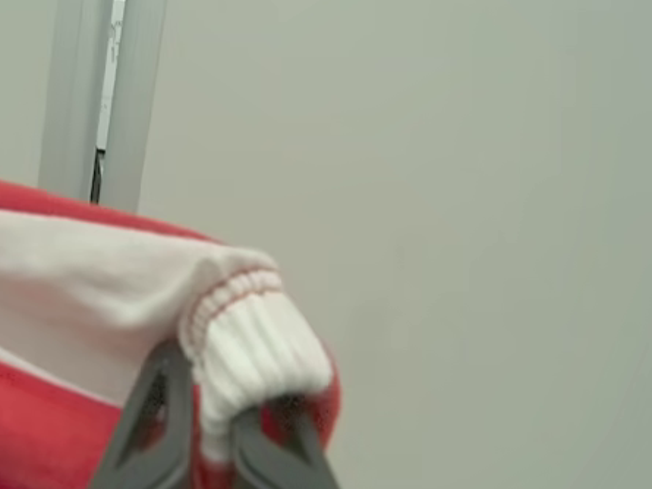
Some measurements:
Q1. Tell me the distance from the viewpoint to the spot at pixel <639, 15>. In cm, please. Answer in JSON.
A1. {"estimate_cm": 52.0}

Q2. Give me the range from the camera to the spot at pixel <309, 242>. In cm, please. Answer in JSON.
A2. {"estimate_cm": 52.8}

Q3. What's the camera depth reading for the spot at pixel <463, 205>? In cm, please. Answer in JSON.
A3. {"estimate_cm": 52.4}

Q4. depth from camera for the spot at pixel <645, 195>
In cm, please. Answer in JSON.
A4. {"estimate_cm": 52.0}

